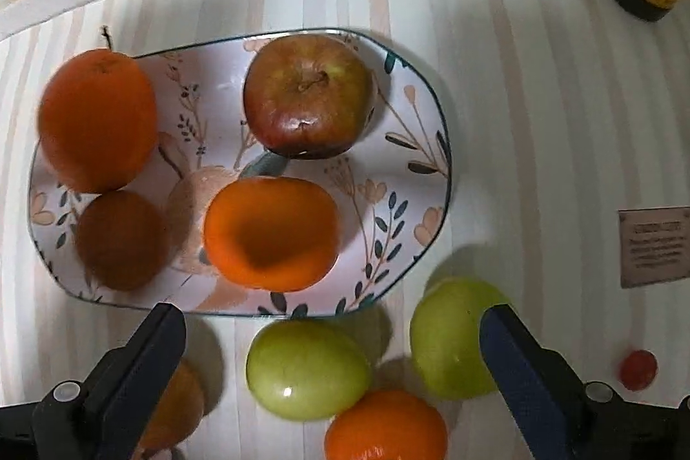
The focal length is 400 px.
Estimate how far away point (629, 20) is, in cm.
21.8
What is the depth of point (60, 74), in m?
0.175
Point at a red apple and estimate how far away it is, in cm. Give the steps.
Location: (308, 103)
Endpoints: (243, 96), (374, 96)
Size in the image = 374 − 243 = 131 px
Physical size ≈ 6.1 cm
Distance from the camera = focal length × physical size ÷ size in the image = 400 × 6.1 ÷ 131 = 18.6 cm
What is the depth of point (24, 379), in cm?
23.5
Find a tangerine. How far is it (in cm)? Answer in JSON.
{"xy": [386, 445], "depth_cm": 15.8}
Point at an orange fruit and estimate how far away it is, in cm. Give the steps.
Location: (273, 235)
Endpoints: (201, 235), (340, 235)
Size in the image = 340 − 201 = 139 px
Physical size ≈ 6.1 cm
Distance from the camera = focal length × physical size ÷ size in the image = 400 × 6.1 ÷ 139 = 17.6 cm
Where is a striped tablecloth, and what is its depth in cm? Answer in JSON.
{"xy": [560, 96], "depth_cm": 21.7}
